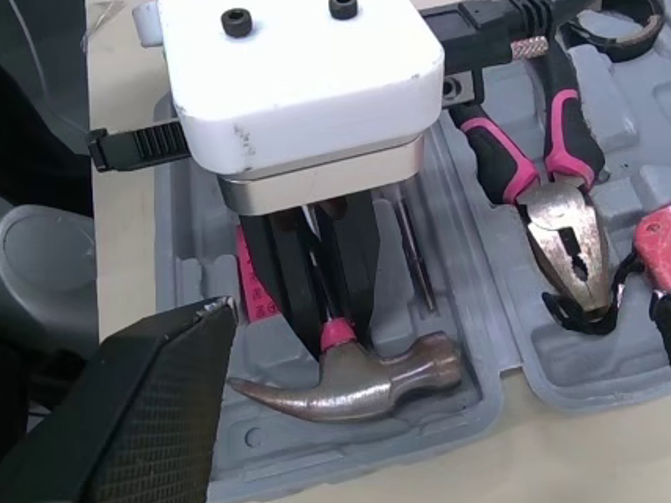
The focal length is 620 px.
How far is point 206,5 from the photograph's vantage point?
0.398 ft

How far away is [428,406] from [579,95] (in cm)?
14.4

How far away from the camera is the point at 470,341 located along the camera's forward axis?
20.9cm

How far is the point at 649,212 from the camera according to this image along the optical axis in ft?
0.722

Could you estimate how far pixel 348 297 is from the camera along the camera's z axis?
0.198 meters

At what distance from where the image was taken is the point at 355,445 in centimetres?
20.4

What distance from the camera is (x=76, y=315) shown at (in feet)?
1.253

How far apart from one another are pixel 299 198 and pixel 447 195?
0.430ft

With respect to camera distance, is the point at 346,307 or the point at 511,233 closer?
the point at 346,307

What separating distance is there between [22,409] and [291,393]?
0.211 m

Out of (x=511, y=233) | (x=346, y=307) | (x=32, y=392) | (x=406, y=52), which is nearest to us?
(x=406, y=52)

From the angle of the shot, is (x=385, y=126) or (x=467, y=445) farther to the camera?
(x=467, y=445)

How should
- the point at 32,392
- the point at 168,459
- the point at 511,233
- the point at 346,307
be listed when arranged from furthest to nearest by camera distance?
1. the point at 32,392
2. the point at 511,233
3. the point at 346,307
4. the point at 168,459

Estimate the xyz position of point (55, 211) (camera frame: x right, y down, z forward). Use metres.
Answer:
(-0.176, -0.025, 0.402)

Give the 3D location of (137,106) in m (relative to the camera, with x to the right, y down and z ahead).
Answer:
(-0.106, -0.078, 0.339)

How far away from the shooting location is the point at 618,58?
0.263m

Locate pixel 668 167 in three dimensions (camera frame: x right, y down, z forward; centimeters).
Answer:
(12.5, -3.2, 22.2)

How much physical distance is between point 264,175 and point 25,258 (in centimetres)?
30.8

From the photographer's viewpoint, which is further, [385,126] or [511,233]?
[511,233]

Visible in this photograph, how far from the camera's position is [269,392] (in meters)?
0.205

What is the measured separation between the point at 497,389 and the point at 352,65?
0.131 meters

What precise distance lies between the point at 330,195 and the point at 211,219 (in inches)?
6.31

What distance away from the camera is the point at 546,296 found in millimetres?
199
